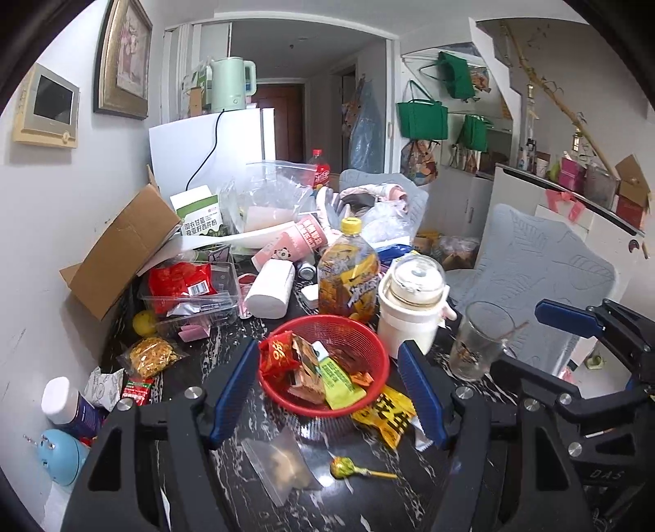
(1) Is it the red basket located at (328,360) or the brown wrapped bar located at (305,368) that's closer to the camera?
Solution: Closer: the brown wrapped bar
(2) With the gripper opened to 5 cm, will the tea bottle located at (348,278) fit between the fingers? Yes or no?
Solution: no
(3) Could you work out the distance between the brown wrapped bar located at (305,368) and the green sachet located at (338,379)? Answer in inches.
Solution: approx 2.1 in
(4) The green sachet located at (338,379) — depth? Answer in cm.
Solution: Estimated at 34.2 cm.
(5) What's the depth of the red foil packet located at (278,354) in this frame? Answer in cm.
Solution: Depth: 30.0 cm.
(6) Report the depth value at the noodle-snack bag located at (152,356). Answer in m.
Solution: That's 0.344 m.
